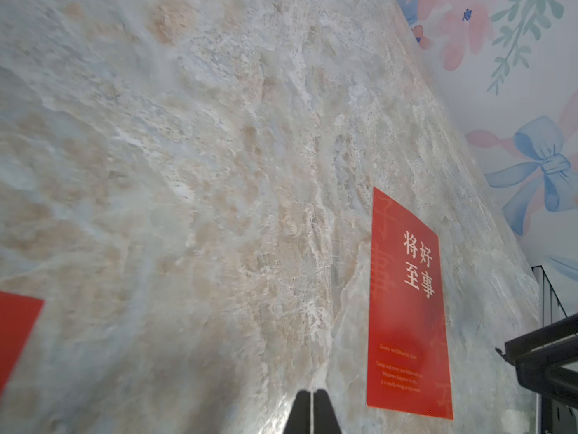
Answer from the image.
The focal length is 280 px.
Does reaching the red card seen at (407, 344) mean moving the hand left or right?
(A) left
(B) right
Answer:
B
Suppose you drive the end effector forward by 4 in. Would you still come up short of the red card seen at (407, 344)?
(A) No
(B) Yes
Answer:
A
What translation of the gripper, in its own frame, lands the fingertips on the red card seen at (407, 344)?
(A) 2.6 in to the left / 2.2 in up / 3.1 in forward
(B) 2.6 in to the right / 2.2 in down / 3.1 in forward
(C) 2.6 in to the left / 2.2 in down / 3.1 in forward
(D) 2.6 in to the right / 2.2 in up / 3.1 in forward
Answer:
B
